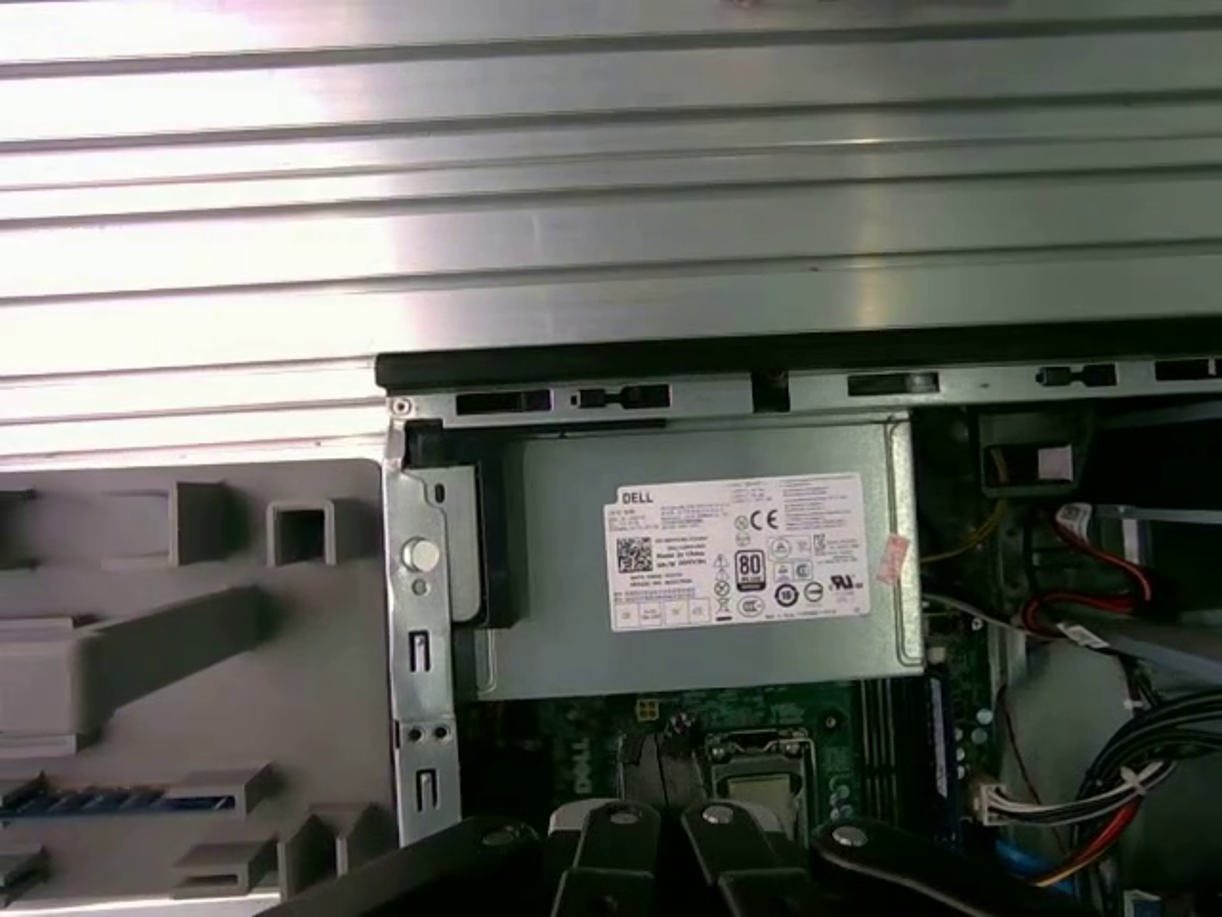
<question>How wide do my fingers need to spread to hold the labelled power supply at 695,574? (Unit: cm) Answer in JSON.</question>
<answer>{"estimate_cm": 8.1}</answer>
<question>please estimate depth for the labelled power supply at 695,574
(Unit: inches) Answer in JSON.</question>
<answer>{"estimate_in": 8.8}</answer>
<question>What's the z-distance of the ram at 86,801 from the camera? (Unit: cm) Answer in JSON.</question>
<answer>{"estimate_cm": 35.3}</answer>
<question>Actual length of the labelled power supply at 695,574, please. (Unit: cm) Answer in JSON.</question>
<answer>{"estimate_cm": 11.6}</answer>
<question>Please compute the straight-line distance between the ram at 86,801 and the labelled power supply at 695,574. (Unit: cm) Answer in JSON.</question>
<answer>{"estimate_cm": 32.6}</answer>
